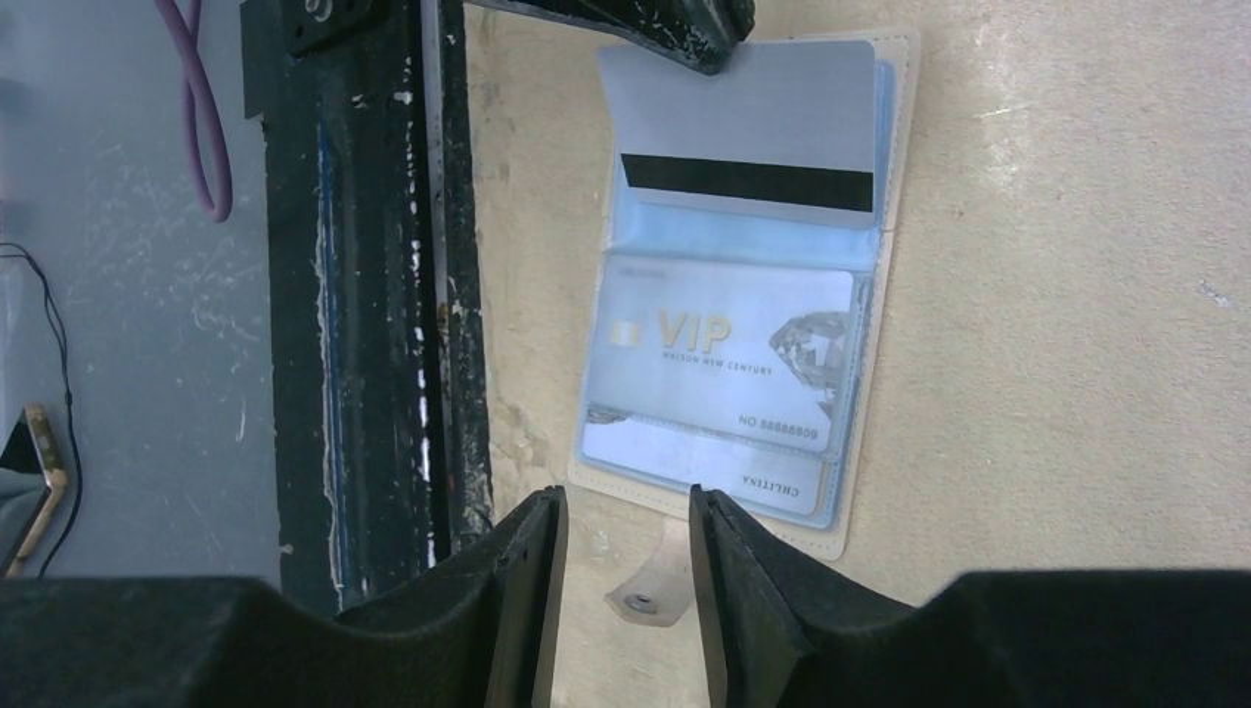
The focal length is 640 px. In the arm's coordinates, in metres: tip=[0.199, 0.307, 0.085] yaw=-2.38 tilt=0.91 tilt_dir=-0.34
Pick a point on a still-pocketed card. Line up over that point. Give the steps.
Still-pocketed card: at (723, 335)
Where the gripper would land: (731, 440)
Error right in the image ≈ -0.004 m
Error up in the image ≈ 0.034 m
Image right, in the arm's axes = (cos(yaw), sin(yaw)) = (cos(-2.38), sin(-2.38)) = (-0.724, -0.690)
Image up, in the arm's axes = (-sin(yaw), cos(yaw)) = (0.690, -0.724)
Move = error right × image right + error up × image up = -0.004 × (-0.724, -0.690) + 0.034 × (0.690, -0.724) = (0.026, -0.022) m
Goal = tip + move = (0.199, 0.307) + (0.026, -0.022) = (0.225, 0.285) m
Length of the move = √(0.026² + (-0.022)²) = 0.034 m
Lined up before moving (within 0.02 m)? 0.034 ≥ 0.02, so no
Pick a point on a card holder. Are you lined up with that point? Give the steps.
Card holder: at (741, 291)
Where the gripper would land: (731, 440)
Error right in the image ≈ 0.002 m
Error up in the image ≈ 0.048 m
Image right, in the arm's axes = (cos(yaw), sin(yaw)) = (cos(-2.38), sin(-2.38)) = (-0.724, -0.690)
Image up, in the arm's axes = (-sin(yaw), cos(yaw)) = (0.690, -0.724)
Move = error right × image right + error up × image up = 0.002 × (-0.724, -0.690) + 0.048 × (0.690, -0.724) = (0.032, -0.036) m
Goal = tip + move = (0.199, 0.307) + (0.032, -0.036) = (0.231, 0.271) m
Length of the move = √(0.032² + (-0.036)²) = 0.048 m
Lined up (within 0.02 m)? 0.048 ≥ 0.02, so no
